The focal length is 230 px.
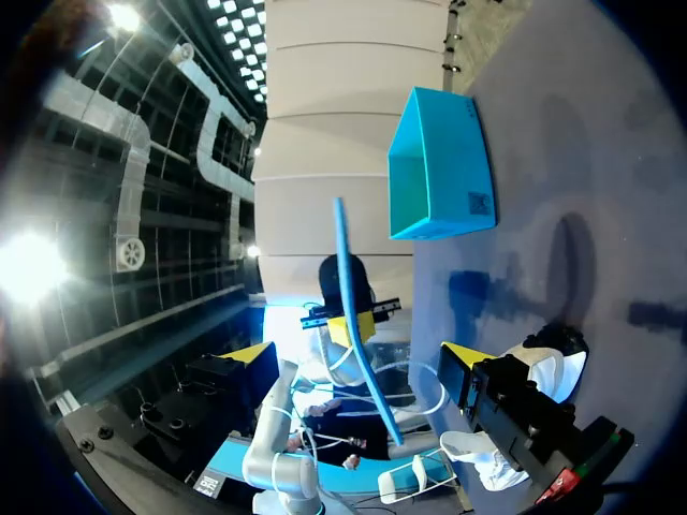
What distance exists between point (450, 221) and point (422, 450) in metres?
1.49

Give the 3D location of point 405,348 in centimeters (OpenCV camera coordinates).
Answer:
(47.8, 87.4, 220.1)

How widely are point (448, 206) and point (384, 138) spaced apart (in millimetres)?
1768

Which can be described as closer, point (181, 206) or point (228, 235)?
point (181, 206)

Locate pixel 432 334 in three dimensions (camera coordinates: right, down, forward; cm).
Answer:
(24.7, 23.8, 71.3)

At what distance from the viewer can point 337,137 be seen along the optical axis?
1.78 metres

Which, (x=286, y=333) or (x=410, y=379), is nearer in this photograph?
(x=410, y=379)

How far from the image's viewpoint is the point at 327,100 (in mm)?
1750

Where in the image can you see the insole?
(345, 269)

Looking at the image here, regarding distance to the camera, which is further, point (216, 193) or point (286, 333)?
point (216, 193)

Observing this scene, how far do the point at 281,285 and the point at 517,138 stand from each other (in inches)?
81.97

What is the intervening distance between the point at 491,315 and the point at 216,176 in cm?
497.1

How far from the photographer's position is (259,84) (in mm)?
3229

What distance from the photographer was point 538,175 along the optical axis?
236mm

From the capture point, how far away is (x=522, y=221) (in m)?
0.29

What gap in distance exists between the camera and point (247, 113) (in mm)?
3936

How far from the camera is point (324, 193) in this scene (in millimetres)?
1779

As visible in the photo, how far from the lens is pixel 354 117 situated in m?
1.84
